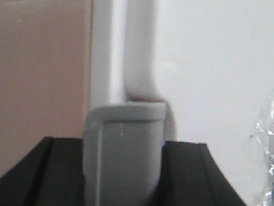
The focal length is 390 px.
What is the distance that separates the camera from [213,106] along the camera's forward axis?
0.159m

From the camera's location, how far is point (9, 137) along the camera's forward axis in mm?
208

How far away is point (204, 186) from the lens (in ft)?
0.303

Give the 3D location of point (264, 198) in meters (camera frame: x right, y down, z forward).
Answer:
(0.064, 0.048, 0.206)

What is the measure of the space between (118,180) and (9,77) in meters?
0.123

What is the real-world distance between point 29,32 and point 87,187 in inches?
4.38

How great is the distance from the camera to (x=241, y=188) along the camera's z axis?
0.193m

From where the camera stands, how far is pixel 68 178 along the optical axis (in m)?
0.095

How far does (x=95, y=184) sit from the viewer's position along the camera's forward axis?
0.099 m

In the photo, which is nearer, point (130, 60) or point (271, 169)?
point (130, 60)

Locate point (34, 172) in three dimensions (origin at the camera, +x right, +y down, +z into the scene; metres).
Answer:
(-0.024, 0.016, 0.092)

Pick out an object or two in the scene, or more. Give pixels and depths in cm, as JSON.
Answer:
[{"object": "white bin", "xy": [30, 62], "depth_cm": 18.2}, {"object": "white lid", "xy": [228, 24], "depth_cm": 15.9}]

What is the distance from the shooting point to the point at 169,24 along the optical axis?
133 millimetres

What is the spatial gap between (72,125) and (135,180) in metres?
0.079

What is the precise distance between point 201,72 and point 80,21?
5.2 centimetres

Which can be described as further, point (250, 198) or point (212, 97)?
point (250, 198)

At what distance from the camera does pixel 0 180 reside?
3.43 inches

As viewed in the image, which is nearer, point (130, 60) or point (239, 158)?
point (130, 60)
